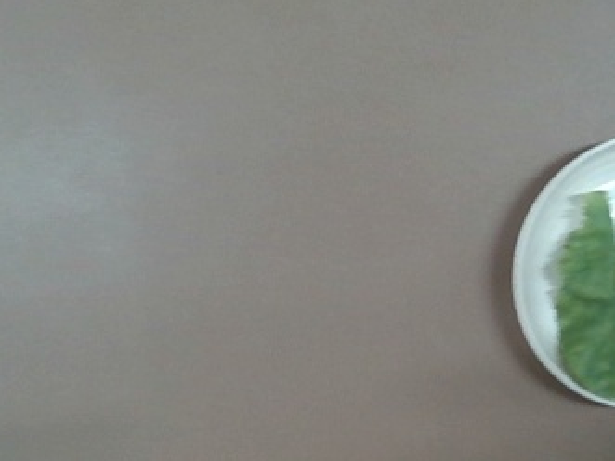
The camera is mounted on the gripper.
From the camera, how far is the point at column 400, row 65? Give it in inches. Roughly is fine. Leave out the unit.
21

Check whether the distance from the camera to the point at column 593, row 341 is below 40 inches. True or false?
true

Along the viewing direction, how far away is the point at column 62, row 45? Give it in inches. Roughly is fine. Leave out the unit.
21

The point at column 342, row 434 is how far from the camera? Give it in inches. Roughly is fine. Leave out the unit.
21

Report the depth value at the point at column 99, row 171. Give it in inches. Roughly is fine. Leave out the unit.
21

